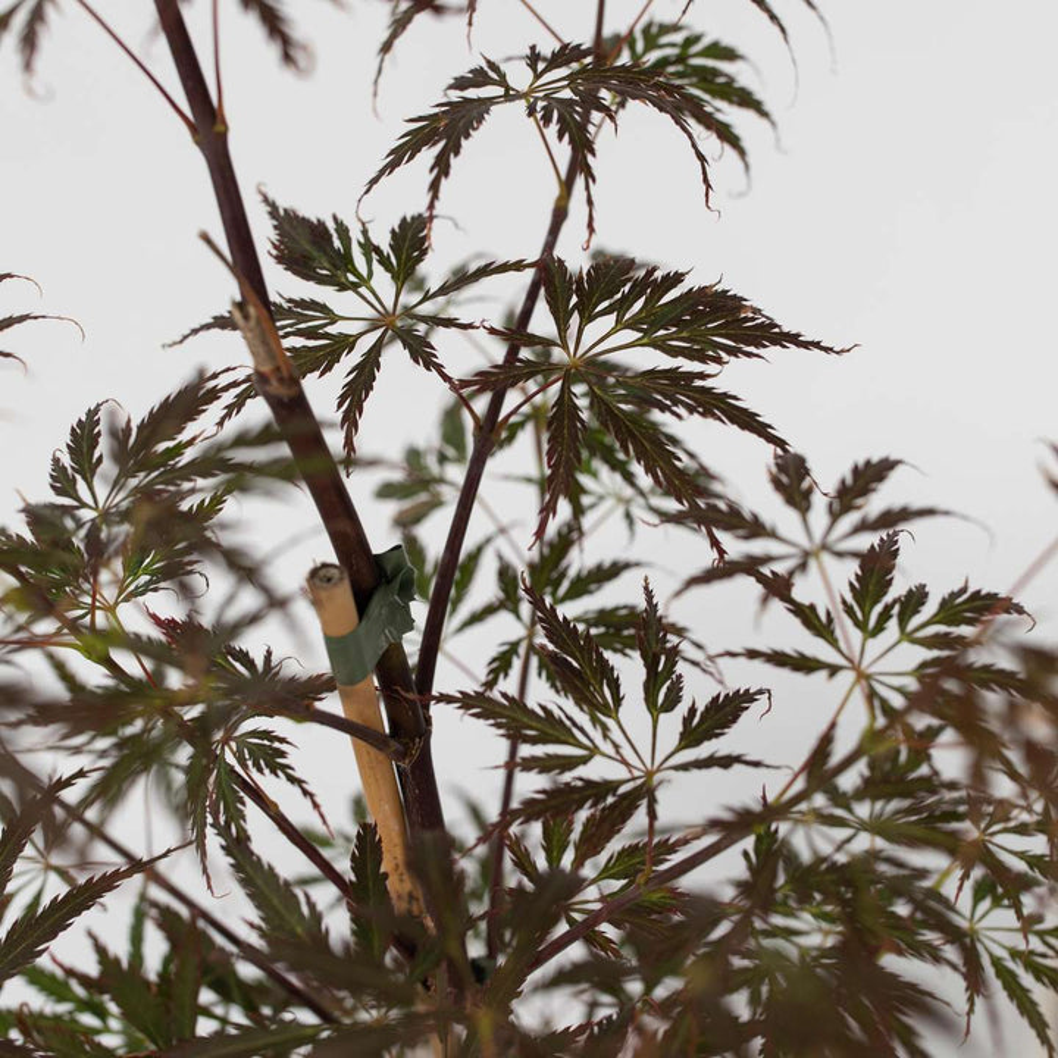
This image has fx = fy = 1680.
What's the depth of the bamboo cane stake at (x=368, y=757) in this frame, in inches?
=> 17.4 inches.
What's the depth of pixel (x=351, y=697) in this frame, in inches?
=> 17.1 inches.
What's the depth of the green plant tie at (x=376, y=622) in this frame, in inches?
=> 16.7 inches.
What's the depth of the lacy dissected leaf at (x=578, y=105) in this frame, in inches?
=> 17.3 inches.
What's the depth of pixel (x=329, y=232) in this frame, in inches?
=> 18.3 inches.
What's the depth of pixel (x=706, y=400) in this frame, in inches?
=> 17.4 inches.
